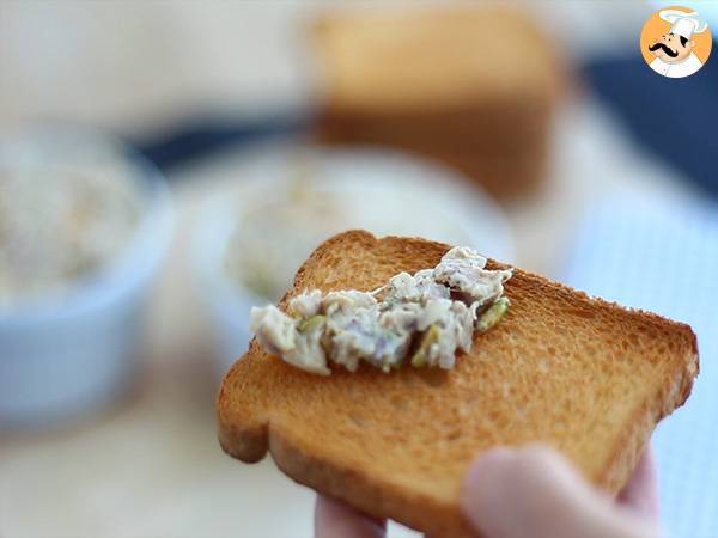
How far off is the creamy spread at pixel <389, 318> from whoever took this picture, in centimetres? about 31.7 centimetres
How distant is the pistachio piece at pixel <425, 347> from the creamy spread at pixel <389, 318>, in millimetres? about 10 millimetres
